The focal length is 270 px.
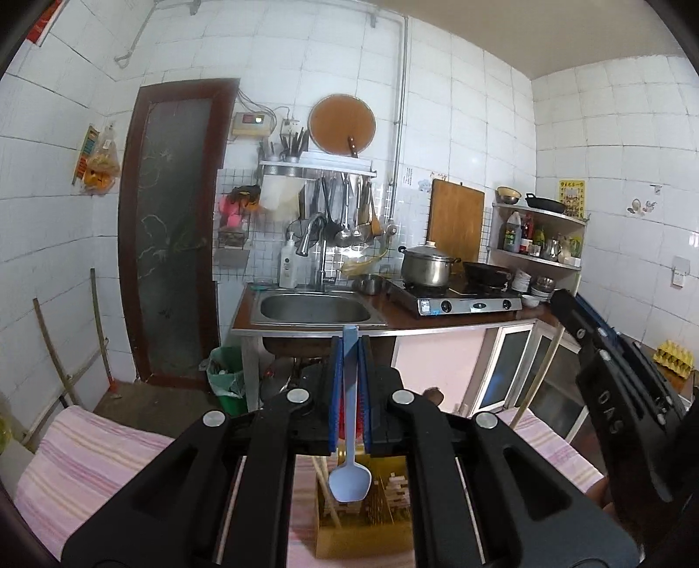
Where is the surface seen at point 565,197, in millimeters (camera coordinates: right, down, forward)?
(1658, -624, 1508)

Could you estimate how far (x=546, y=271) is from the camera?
1.66 meters

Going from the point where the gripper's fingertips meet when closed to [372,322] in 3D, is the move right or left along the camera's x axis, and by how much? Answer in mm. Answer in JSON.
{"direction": "right", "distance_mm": 90}

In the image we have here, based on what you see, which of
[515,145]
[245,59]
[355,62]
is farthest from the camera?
[515,145]

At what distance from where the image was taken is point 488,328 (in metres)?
1.24

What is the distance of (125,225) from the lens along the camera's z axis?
112.7 cm

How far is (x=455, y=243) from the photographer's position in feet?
5.37

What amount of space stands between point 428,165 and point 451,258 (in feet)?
2.21

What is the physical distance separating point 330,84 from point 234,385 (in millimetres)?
1627

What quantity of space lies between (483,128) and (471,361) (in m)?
1.57

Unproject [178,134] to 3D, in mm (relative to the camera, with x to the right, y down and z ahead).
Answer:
(-939, -787, 1102)

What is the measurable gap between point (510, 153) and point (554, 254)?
0.84 metres

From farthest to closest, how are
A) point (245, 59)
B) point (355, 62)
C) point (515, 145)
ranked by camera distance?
point (515, 145) > point (355, 62) > point (245, 59)

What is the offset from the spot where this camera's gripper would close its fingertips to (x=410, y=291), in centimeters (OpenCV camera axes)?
(27.9, 2.3, 108.7)

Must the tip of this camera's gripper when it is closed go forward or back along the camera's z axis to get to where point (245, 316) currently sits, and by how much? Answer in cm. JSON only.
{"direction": "forward", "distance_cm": 82.0}

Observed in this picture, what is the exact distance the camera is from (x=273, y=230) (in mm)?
1355

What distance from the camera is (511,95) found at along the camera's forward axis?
1549 millimetres

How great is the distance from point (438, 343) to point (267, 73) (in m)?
1.66

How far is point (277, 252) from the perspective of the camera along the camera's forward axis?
138.6cm

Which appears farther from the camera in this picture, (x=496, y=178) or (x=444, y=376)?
(x=496, y=178)

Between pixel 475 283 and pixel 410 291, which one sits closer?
pixel 410 291

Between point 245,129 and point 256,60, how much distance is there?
1.550 ft

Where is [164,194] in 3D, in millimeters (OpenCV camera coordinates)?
(-1011, -457, 1166)

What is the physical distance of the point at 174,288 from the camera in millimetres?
1303

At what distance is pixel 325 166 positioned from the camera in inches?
50.82

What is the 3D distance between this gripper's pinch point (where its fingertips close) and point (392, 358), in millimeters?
971
